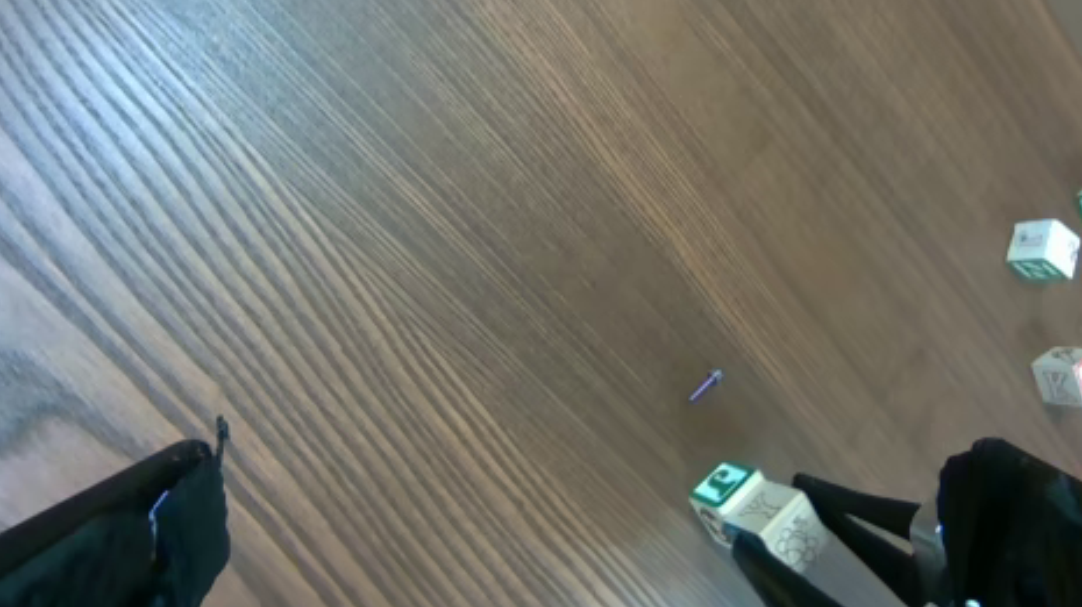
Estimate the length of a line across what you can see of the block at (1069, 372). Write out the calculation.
True span ≈ 3.8 cm
Endpoints: (1069, 347), (1069, 405)
Span in the image = 405 - 347 = 58 px
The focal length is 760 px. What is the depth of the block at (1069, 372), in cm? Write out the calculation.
Depth = focal length × true span / span in the image = 760 × 3.8 / 58 = 49.8 cm
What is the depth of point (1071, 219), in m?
0.545
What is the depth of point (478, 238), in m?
0.351
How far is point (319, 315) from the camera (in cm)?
31.7
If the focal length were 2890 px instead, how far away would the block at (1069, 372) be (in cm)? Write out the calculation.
Depth = focal length × true span / span in the image = 2890 × 3.8 / 58 = 189.3 cm
